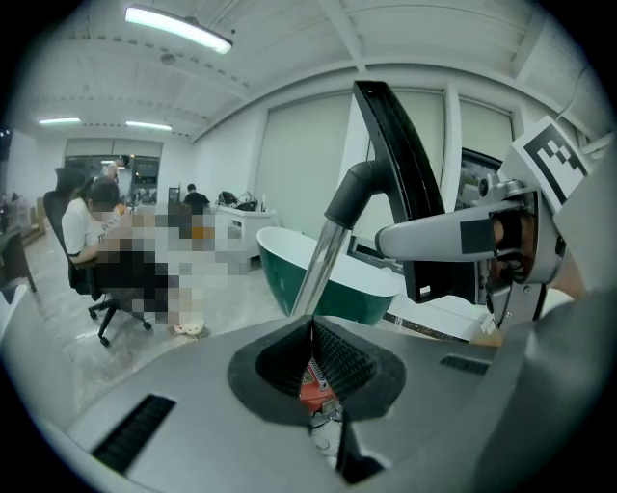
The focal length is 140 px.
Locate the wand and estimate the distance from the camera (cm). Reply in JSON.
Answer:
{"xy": [322, 266], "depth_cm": 17.1}

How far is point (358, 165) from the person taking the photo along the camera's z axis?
13.7 centimetres

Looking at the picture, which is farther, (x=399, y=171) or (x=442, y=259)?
(x=399, y=171)

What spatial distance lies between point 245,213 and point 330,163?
1.14 metres

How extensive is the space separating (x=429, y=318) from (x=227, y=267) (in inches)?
93.91

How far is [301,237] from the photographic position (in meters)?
1.53

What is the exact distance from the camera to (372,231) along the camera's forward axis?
1.48m

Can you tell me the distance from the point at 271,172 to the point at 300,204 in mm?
754

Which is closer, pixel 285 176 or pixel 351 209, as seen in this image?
pixel 351 209

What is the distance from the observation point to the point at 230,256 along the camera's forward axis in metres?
2.07

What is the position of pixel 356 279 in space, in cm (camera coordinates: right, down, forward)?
(40.3, 31.5, 124.1)

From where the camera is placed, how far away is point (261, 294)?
1415mm

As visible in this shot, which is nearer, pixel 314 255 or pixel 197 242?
pixel 314 255

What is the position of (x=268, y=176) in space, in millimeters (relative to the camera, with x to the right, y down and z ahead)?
(-651, -1049, 2084)

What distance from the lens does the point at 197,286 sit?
1267 mm

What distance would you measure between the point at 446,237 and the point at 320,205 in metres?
1.72

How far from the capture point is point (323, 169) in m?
1.64

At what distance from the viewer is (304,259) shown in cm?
142.9
